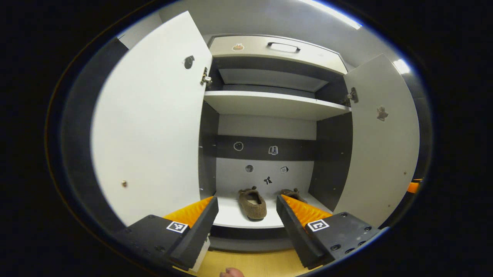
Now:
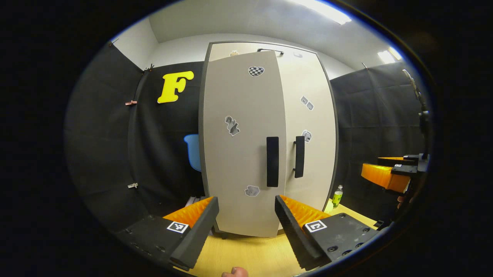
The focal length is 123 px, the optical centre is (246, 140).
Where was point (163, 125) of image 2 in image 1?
hidden
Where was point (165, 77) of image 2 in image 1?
hidden
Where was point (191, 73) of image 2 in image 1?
hidden
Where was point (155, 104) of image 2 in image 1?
hidden
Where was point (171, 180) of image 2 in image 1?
hidden
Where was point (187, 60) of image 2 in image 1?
hidden
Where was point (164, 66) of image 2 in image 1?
hidden
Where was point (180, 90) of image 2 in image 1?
hidden
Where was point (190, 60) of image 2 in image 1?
hidden
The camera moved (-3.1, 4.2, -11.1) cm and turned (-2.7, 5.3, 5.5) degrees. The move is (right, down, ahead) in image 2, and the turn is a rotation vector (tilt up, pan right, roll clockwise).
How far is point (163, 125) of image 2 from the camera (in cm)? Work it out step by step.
In image 1: hidden, so can't triangulate
Depth ≈ 76.2 cm
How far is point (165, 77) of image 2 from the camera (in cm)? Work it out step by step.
In image 1: hidden, so can't triangulate
Depth ≈ 74.8 cm
